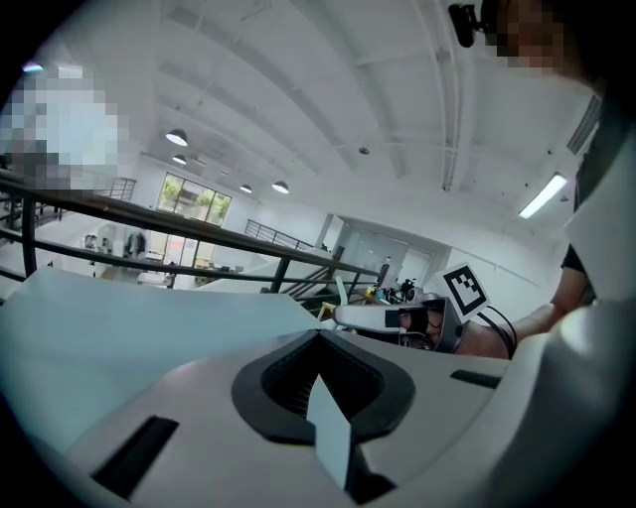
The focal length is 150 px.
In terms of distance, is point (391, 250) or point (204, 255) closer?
point (391, 250)

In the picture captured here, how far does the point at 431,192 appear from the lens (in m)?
2.99

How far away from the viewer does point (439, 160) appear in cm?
231.5

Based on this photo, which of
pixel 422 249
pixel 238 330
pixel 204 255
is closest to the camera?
pixel 238 330

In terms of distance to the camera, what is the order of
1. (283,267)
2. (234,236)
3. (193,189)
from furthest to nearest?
(193,189) → (283,267) → (234,236)

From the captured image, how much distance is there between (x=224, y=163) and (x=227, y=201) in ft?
6.23

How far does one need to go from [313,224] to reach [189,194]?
634.2cm

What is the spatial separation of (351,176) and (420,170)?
2122 mm

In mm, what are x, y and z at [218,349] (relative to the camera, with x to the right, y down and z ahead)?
(-297, 289, 359)

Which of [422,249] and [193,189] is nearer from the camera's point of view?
[422,249]

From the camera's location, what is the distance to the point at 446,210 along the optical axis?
9.058 ft

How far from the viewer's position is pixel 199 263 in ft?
23.03

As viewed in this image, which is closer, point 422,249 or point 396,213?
point 396,213

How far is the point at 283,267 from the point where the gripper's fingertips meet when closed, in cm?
96.8

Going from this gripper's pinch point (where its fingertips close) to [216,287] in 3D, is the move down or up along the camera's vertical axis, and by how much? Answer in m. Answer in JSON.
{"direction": "down", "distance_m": 0.474}

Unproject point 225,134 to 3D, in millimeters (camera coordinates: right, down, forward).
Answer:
(-3072, -4030, 3760)

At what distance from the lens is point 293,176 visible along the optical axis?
19.692 ft

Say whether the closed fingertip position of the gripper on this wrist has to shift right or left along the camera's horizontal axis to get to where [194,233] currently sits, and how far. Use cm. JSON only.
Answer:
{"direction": "left", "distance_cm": 55.5}

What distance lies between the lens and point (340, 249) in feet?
14.16

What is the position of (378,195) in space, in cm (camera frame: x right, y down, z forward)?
(170.7, -163.2, 386.3)

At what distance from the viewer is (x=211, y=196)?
6373mm

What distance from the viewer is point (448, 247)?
278.5cm

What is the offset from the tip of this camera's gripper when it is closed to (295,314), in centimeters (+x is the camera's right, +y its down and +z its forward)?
(-12.1, 26.5, 65.1)

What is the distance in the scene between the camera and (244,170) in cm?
610.7

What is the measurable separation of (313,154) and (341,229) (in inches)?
109.37

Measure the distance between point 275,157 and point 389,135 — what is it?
408.0cm

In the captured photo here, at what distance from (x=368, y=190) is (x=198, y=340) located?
4.67 m
